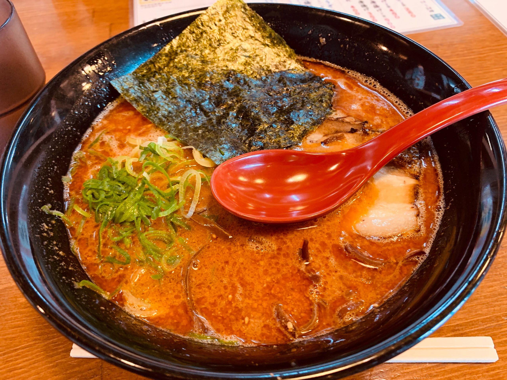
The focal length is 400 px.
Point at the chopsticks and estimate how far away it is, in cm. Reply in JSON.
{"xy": [423, 351], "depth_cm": 16.9}
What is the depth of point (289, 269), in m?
0.192
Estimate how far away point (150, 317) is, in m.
0.180
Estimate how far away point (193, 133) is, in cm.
23.8
